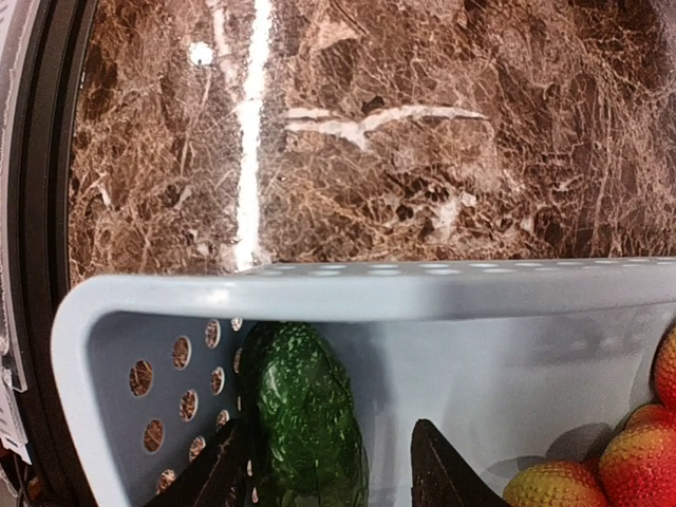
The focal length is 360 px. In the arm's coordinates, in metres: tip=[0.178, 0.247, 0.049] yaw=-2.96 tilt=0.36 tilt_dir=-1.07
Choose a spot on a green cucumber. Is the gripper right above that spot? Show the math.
Green cucumber: pixel (308, 462)
Going straight down, the gripper lands at: (329, 436)
Offset right in the image ≈ -0.005 m
Offset up in the image ≈ -0.007 m
Image right, in the arm's axes = (cos(yaw), sin(yaw)) = (cos(-2.96), sin(-2.96)) = (-0.984, -0.181)
Image up, in the arm's axes = (-sin(yaw), cos(yaw)) = (0.181, -0.984)
Move = offset right × image right + offset up × image up = -0.005 × (-0.984, -0.181) + (-0.007) × (0.181, -0.984) = (0.004, 0.008) m
New position = tip + move = (0.178, 0.247) + (0.004, 0.008) = (0.182, 0.255) m
Distance to move = √(0.004² + 0.008²) = 0.009 m
Lined up (within 0.02 m)? 0.009 < 0.02, so yes
